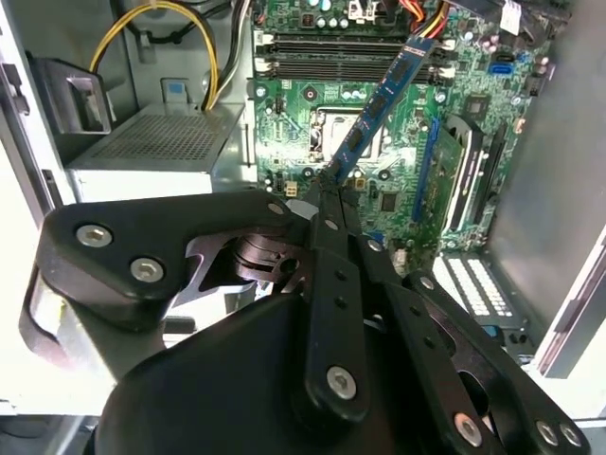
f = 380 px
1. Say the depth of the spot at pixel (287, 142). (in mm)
349
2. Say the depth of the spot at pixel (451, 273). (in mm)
384
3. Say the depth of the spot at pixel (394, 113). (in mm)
331
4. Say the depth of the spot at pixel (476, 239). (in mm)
403
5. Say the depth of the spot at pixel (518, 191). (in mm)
349
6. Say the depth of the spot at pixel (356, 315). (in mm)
82
